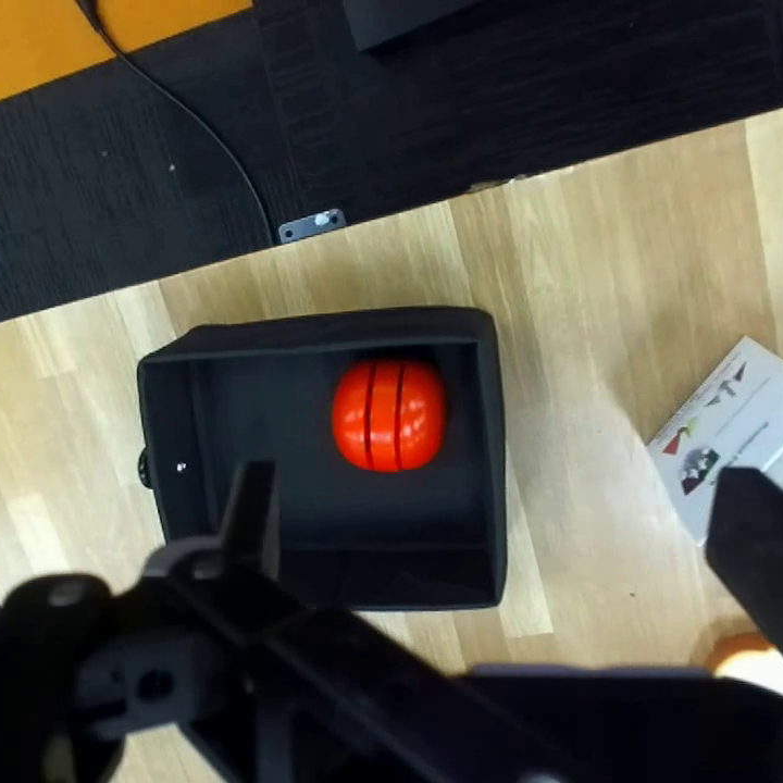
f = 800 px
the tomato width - 5.3 centimetres
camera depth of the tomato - 36.7 centimetres
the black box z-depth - 44.1 centimetres
